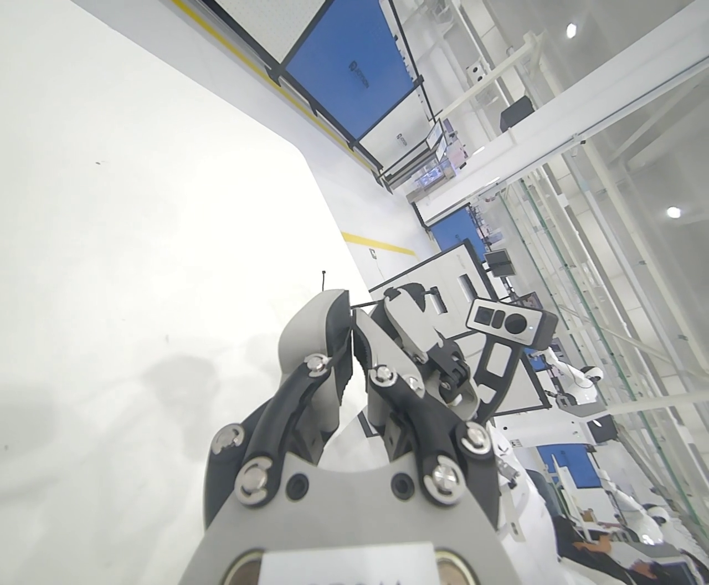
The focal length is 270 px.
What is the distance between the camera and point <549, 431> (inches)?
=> Roughly 77 inches from the viewpoint.
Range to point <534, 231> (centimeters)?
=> Roughly 401 centimeters.
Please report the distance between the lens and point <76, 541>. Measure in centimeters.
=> Its depth is about 13 centimeters.
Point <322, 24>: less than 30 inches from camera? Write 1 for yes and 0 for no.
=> 0
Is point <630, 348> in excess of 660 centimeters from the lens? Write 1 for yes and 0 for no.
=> 0
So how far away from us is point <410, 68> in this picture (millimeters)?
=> That's 2303 millimeters.
